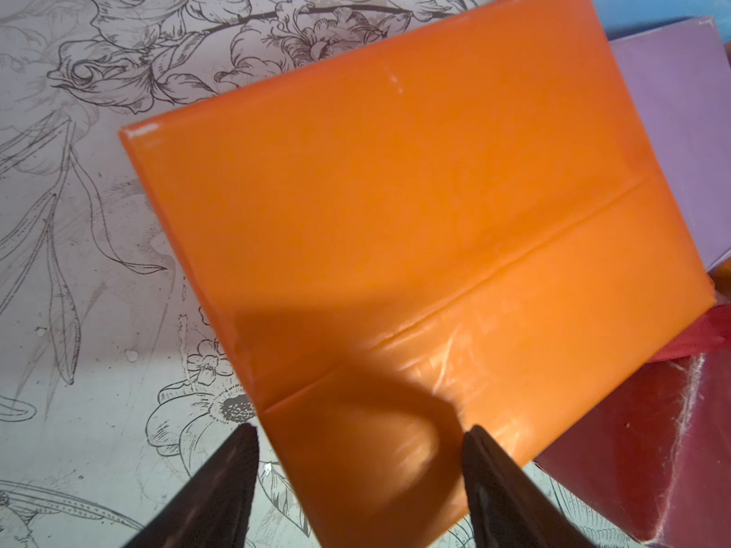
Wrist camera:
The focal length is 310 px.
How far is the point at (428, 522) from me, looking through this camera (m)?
0.091 meters
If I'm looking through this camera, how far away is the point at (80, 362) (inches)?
6.4 inches
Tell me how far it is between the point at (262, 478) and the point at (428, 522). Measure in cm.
12.8 centimeters
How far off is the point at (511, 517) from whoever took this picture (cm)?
7.3 centimeters
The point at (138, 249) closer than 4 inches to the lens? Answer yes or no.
No
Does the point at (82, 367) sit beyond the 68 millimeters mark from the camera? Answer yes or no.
Yes
